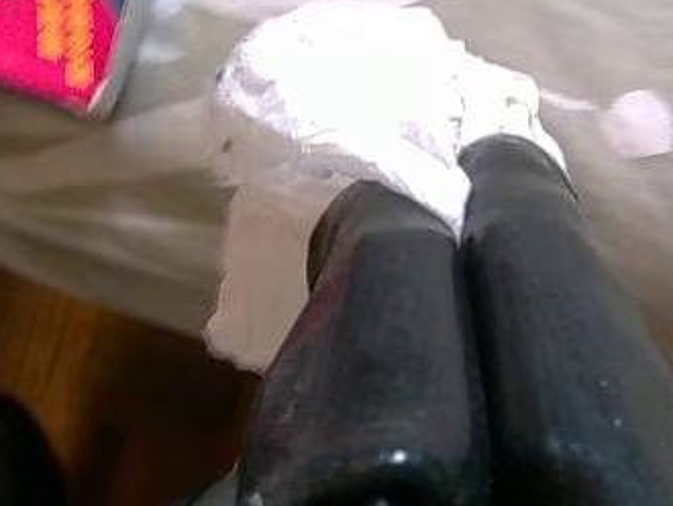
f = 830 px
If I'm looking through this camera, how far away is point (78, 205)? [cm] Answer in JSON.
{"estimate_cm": 27.0}
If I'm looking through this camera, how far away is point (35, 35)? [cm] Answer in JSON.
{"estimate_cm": 23.4}
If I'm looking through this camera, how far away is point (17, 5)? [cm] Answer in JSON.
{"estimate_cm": 23.4}
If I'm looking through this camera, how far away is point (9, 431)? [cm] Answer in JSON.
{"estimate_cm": 67.4}
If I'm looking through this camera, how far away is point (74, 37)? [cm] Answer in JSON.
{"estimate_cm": 23.4}
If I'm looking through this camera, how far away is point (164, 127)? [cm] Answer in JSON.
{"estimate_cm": 24.7}
